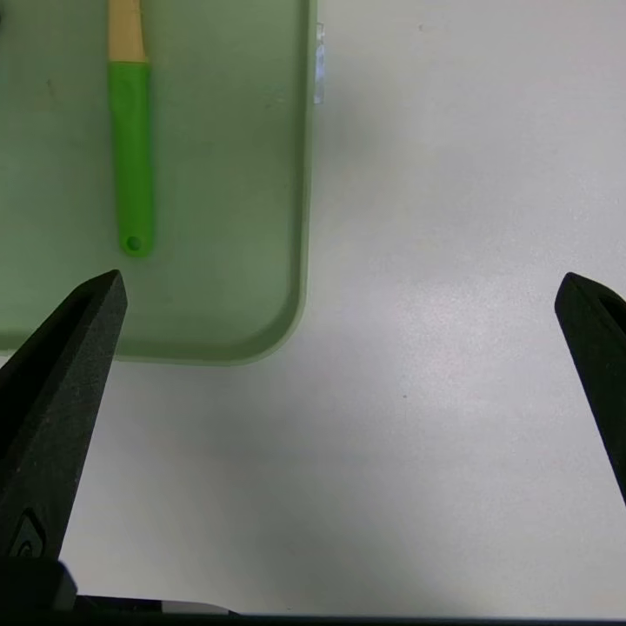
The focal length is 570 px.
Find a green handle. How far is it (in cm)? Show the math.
Position in the image: (129, 75)
Edge pixels: (128, 63), (134, 256)
Size in pixels = √((134 − 128)² + (256 − 63)²) = 193 px
Physical size ≈ 7.6 cm
Depth = focal length × physical size ÷ size in pixels = 570 × 7.6 ÷ 193 = 22.4 cm
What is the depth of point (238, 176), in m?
0.238
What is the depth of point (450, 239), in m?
0.243
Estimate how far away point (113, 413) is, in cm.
27.1
